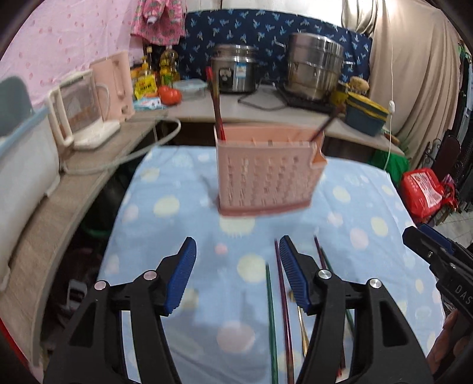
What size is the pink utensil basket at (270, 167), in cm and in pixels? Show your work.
Real size ≈ 15.8 cm
Edge pixels: (269, 124), (274, 213)
Apparent size = √((274 − 269)² + (213 − 124)²) = 89 px
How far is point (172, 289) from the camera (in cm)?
7.0
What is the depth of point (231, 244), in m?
0.284
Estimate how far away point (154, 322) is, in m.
0.047
